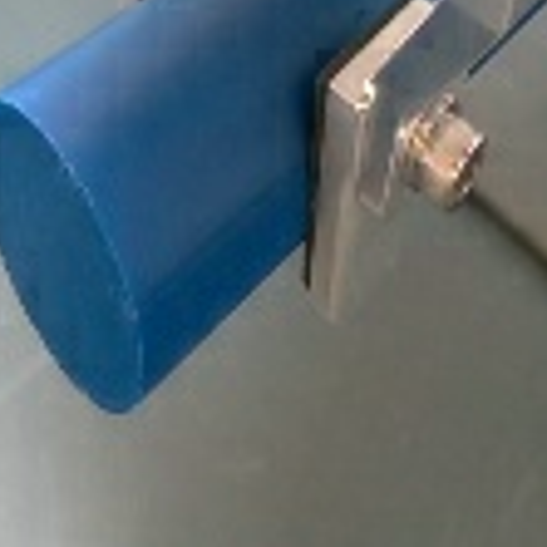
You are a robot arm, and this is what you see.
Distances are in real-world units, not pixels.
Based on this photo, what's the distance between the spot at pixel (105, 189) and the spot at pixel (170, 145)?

0.4 inches

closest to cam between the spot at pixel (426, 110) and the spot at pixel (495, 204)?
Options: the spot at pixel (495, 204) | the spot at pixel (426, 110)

the spot at pixel (426, 110)

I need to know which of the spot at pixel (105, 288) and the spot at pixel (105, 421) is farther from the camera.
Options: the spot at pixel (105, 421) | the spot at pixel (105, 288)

the spot at pixel (105, 421)

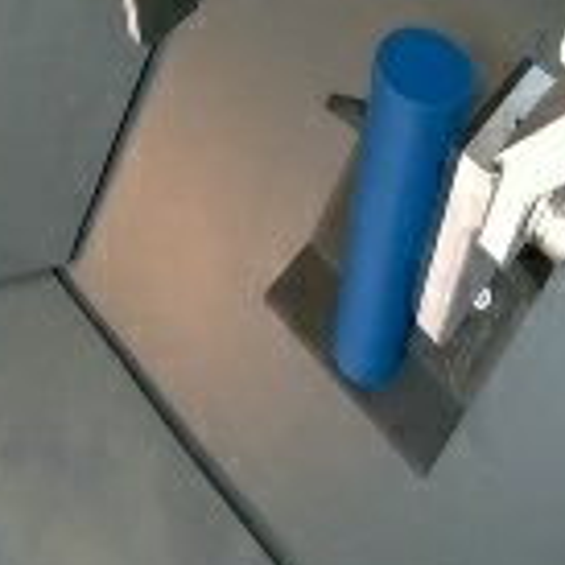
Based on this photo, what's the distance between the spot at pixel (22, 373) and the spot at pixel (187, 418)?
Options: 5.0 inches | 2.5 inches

5.0 inches

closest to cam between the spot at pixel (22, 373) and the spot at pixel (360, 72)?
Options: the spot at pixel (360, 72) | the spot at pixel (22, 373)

the spot at pixel (360, 72)

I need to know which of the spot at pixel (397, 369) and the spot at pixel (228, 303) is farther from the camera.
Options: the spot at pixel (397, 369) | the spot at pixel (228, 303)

the spot at pixel (228, 303)

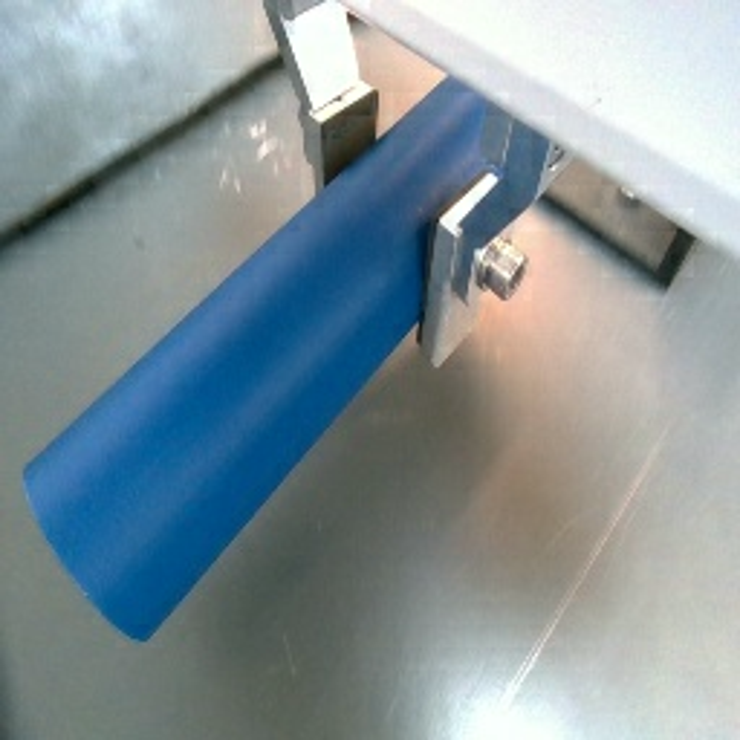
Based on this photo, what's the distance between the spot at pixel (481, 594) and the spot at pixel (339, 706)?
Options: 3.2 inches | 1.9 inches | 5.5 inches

1.9 inches

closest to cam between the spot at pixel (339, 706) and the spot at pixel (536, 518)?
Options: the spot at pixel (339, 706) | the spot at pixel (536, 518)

the spot at pixel (339, 706)

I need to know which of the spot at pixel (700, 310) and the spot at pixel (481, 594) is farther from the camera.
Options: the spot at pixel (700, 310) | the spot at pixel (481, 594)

the spot at pixel (700, 310)

